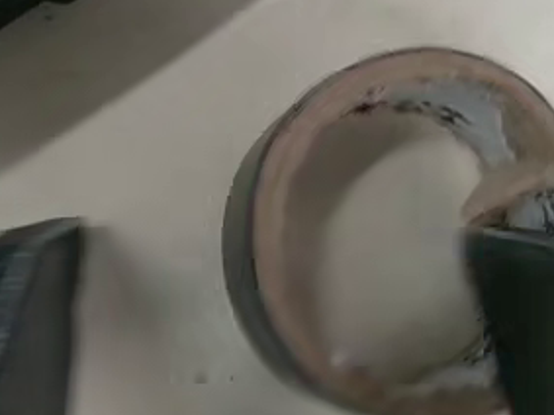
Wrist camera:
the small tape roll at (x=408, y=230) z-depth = 12 cm
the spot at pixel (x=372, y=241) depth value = 12 cm
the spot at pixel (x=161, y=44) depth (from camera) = 12 cm
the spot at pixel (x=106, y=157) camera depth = 11 cm
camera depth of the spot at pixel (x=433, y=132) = 12 cm
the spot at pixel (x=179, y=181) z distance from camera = 12 cm
